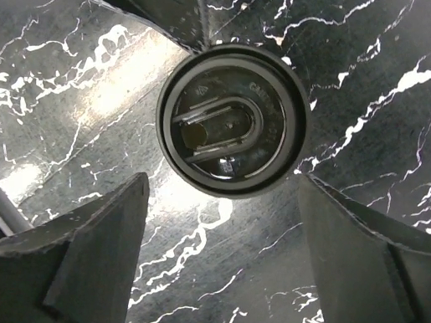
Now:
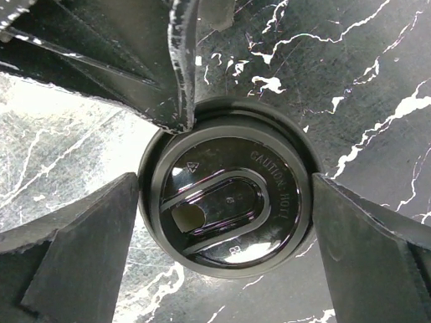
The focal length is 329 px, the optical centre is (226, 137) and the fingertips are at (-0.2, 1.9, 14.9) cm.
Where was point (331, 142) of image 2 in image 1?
[338, 114]
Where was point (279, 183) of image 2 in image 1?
[270, 112]
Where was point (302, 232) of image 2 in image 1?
[284, 157]
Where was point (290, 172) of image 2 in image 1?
[280, 104]
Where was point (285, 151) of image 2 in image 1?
[279, 87]
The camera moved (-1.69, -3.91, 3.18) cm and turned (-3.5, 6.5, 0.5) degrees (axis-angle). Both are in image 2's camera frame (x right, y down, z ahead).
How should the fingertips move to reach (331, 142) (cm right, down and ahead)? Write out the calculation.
In image 1: (338, 114)
Lens distortion: small
Without the rotation = (338, 114) rotated by (3.5, -6.5, -0.5) degrees = (298, 94)
Shift in y = 94 - 142 = -48 px
Pixels from centre = 94 - 137 = -43 px
Depth = (focal length * move down - pixels from centre * move ahead) / shift = (329 * (-3.91) - (-43) * 3.18) / (-48) = (-1286.39 - (-136.74)) / (-48) = -1149.65 / (-48) = 24.0 cm
Right of the camera = (x - centre x) * depth / focal length = (331 - 226) * 24.0 / 329 = 7.7 cm
Down from the camera = (y - centre y) * depth / focal length = (142 - 137) * 24.0 / 329 = 0.4 cm
From the fingertips = (right, down, depth) - fingertips = (7.7, 0.4, 24.0) - (-0.2, 1.9, 14.9) = (7.9, -1.5, 9.1) cm
Is that point where the fingertips would close? no
